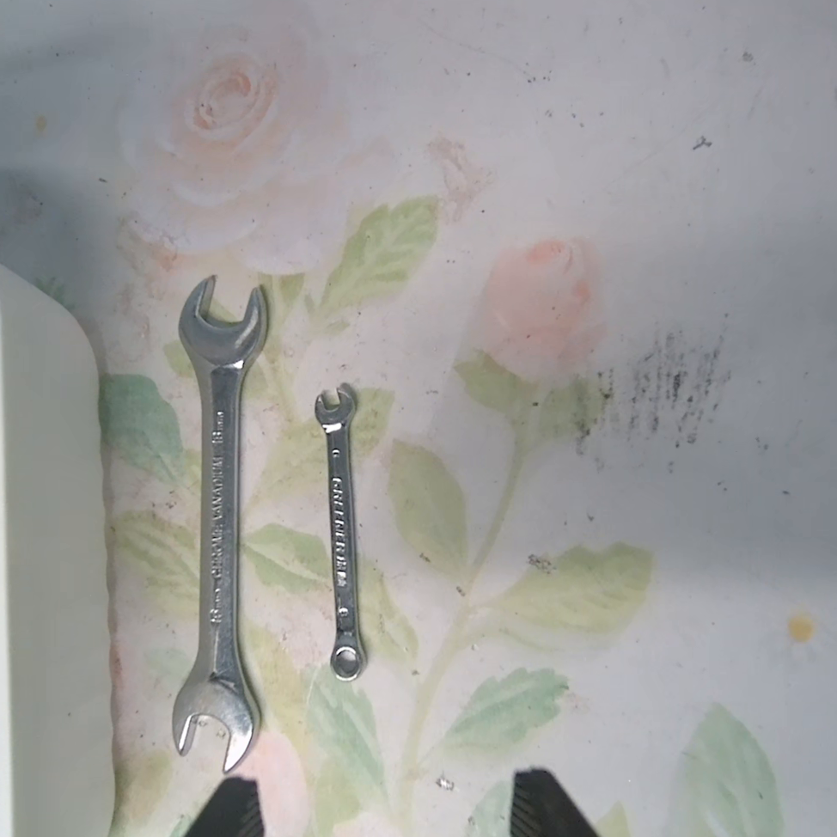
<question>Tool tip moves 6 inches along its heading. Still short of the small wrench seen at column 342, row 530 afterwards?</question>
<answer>No.</answer>
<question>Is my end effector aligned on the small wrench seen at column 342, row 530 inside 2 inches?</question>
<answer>Yes.</answer>
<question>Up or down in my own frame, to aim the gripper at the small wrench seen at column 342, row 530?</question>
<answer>Down.</answer>
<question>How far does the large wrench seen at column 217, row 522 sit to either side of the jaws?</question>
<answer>Left 2.3 inches.</answer>
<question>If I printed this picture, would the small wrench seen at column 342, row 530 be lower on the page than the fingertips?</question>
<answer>No.</answer>
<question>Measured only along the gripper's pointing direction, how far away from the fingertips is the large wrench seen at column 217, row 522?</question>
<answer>About 5.0 inches.</answer>
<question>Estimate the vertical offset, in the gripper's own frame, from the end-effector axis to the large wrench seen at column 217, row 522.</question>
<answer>Down 1.3 inches.</answer>
